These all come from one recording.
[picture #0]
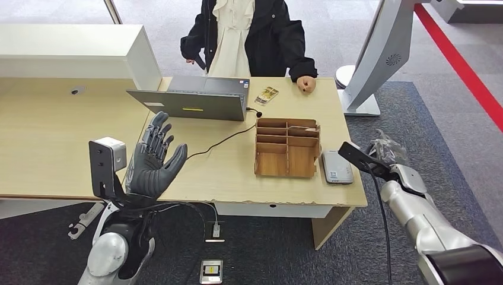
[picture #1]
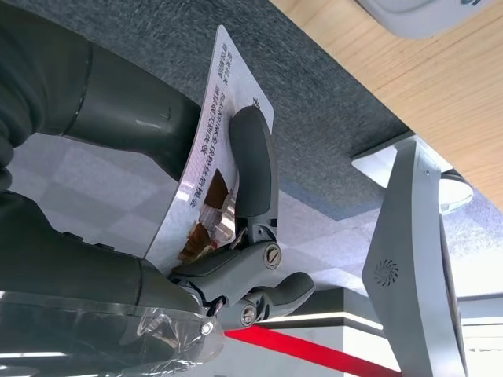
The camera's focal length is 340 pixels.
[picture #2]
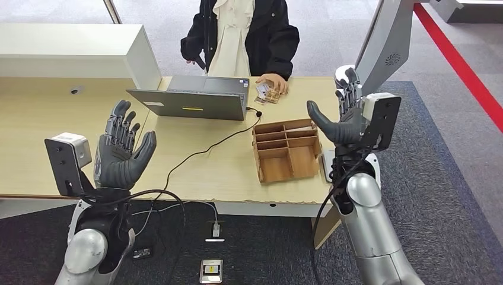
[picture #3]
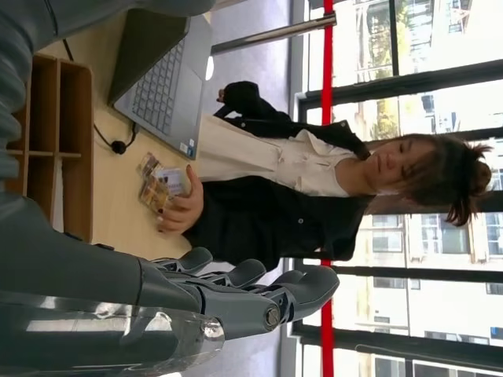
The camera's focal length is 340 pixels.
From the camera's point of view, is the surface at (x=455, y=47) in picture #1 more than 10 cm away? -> Yep.
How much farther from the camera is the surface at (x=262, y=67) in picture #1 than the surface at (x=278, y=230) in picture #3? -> 25.7 cm.
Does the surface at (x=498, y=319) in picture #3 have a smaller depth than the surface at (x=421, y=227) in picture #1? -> Nope.
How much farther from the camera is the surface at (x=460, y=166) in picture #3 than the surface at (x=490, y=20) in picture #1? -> 66.6 cm.
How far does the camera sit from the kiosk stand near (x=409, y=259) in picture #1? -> 111.7 cm.
